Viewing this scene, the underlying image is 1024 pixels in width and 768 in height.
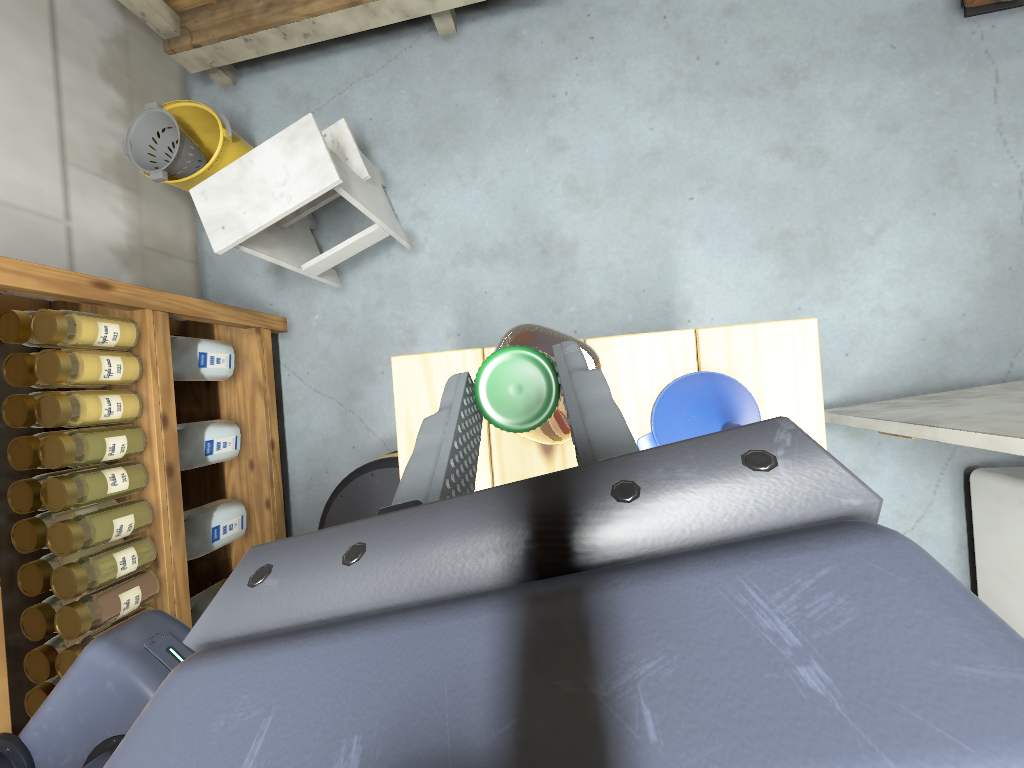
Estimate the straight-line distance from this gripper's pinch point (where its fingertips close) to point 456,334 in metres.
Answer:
1.244

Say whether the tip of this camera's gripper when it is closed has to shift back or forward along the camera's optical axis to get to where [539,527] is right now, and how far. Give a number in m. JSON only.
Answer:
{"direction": "back", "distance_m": 0.097}

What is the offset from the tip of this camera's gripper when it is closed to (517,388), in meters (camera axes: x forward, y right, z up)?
(-0.012, 0.000, -0.005)

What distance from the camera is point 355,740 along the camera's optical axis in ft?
0.135

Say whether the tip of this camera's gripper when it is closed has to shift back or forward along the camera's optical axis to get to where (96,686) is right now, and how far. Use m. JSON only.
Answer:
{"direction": "forward", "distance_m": 0.273}

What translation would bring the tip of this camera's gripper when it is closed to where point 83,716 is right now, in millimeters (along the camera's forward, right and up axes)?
(276, -516, -402)

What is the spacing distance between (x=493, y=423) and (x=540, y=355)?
0.109 ft

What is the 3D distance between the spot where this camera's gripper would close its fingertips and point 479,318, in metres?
1.227

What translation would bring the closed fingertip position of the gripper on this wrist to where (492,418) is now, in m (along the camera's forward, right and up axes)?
(-0.010, -0.010, -0.017)

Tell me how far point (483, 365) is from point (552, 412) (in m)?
0.034

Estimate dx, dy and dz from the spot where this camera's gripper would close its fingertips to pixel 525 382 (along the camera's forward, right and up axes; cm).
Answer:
(-1.2, 0.3, -0.2)

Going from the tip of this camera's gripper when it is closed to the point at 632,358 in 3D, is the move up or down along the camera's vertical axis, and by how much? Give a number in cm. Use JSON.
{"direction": "up", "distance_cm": 2.7}

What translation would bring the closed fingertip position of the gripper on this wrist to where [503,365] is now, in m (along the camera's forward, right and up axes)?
(-0.011, -0.005, 0.005)

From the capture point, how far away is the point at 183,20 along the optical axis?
4.214ft

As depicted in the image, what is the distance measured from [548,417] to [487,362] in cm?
3.3

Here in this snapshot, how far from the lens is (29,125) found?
1.073 metres

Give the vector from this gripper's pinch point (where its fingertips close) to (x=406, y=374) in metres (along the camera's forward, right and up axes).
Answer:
(0.311, -0.139, 0.009)

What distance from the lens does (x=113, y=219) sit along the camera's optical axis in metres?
1.259

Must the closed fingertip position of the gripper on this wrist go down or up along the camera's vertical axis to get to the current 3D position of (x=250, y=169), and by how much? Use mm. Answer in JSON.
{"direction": "up", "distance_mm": 551}

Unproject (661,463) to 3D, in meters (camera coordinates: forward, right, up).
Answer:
(0.061, 0.025, -0.014)
